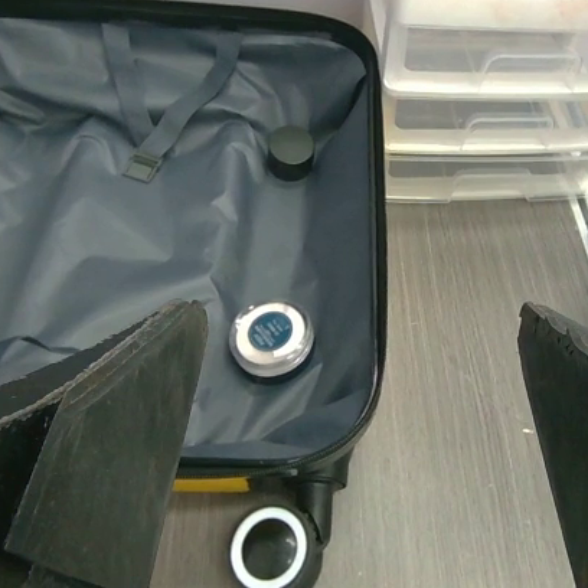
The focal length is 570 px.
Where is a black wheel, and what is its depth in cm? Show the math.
Pixel: (277, 552)
Edge pixels: (231, 546), (319, 546)
Size in pixels = 319 - 231 = 88 px
Physical size ~ 5.3 cm
Distance from the camera = focal length * physical size / size in pixels = 570 * 5.3 / 88 = 34.3 cm
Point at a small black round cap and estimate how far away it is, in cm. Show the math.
Pixel: (290, 159)
Edge pixels: (290, 127), (290, 180)
Size in pixels = 180 - 127 = 53 px
Physical size ~ 5.4 cm
Distance from the camera = focal length * physical size / size in pixels = 570 * 5.4 / 53 = 58.1 cm
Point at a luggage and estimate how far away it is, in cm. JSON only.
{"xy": [94, 185], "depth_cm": 51.4}
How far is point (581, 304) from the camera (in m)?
0.520
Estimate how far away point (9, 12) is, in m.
0.515
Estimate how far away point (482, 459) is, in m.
0.429
